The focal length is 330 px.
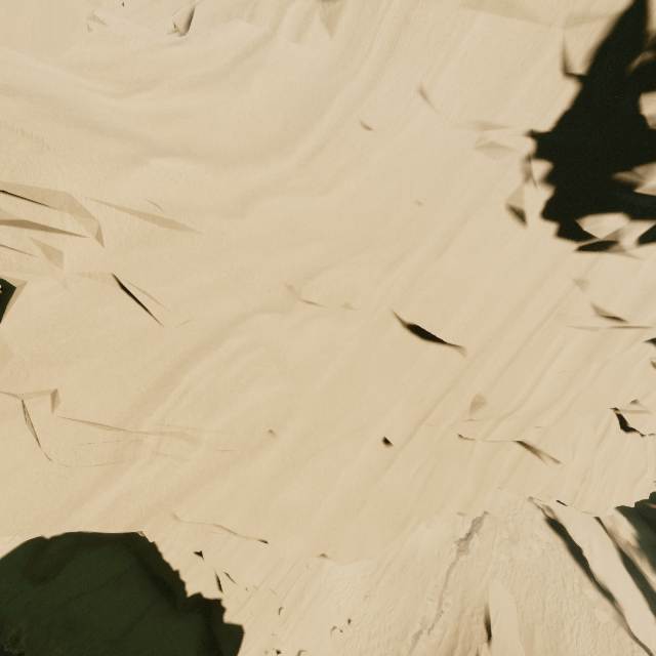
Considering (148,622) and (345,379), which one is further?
(148,622)

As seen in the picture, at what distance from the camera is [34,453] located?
4.73 m

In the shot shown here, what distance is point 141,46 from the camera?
5.23 metres

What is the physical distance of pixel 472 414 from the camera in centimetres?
852

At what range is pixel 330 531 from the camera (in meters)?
6.64

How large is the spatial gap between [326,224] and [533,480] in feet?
31.0

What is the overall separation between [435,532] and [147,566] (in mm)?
18675

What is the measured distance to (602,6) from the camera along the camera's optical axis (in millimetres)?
6621

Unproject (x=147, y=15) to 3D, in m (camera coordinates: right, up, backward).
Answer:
(-6.49, 11.19, -11.76)

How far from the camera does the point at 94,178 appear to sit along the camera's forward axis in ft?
14.3

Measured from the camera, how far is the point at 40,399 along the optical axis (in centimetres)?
466

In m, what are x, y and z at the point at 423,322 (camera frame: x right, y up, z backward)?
(2.36, 0.14, -8.09)

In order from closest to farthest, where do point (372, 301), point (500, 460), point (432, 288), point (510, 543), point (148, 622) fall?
point (372, 301) < point (432, 288) < point (500, 460) < point (148, 622) < point (510, 543)

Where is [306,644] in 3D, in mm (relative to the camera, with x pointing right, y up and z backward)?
(-1190, -17910, -18578)

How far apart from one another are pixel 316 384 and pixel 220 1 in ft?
25.9

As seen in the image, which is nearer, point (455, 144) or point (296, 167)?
point (296, 167)

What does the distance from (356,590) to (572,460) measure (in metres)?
17.5

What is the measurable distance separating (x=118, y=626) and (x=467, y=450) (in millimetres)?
20165

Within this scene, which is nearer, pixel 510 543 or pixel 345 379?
pixel 345 379

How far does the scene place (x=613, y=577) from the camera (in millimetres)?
22969

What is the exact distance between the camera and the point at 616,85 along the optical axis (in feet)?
22.7

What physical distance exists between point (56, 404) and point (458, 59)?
9737mm

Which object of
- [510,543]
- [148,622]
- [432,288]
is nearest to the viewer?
[432,288]
